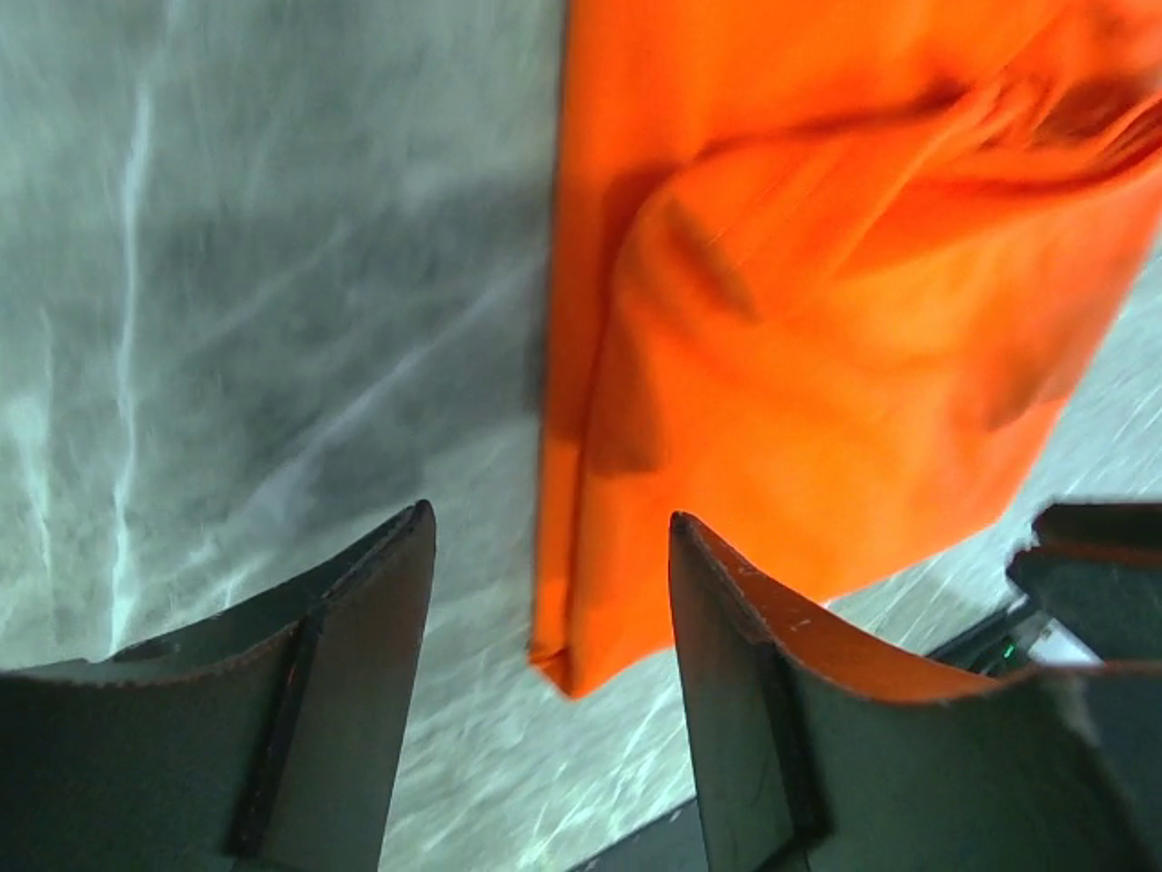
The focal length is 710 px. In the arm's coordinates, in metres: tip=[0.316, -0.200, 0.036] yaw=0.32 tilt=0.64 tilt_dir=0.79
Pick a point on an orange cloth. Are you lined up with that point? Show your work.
Orange cloth: pixel (857, 222)
Going straight down, the gripper lands at: (492, 461)
Error right in the picture ≈ 0.052 m
Error up in the picture ≈ 0.061 m
Picture right, in the arm's axes = (cos(yaw), sin(yaw)) = (cos(0.32), sin(0.32)) = (0.949, 0.315)
Picture up, in the arm's axes = (-sin(yaw), cos(yaw)) = (-0.315, 0.949)
Move = error right × picture right + error up × picture up = 0.052 × (0.949, 0.315) + 0.061 × (-0.315, 0.949) = (0.030, 0.074) m
Goal = tip + move = (0.316, -0.200) + (0.030, 0.074) = (0.346, -0.126) m
Length of the move = √(0.030² + 0.074²) = 0.080 m
Lined up (within 0.02 m)? 0.080 ≥ 0.02, so no
